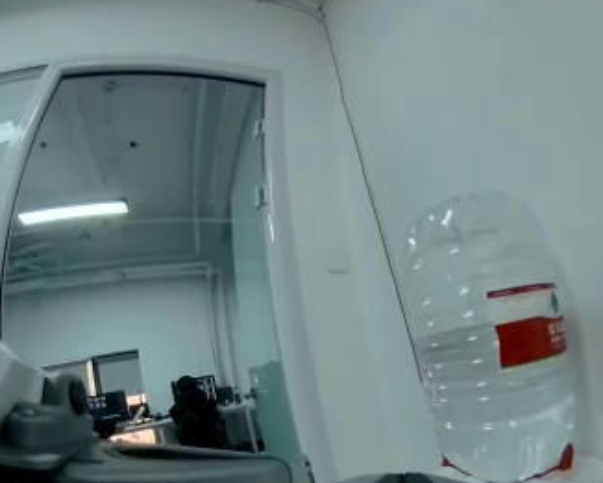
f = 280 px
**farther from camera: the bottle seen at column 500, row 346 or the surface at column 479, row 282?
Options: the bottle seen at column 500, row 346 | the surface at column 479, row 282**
the surface at column 479, row 282

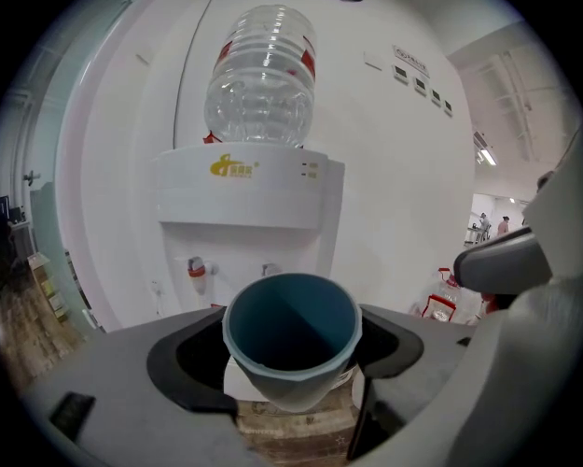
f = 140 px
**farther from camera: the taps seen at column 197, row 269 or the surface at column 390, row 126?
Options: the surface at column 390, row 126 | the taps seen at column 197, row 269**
the surface at column 390, row 126

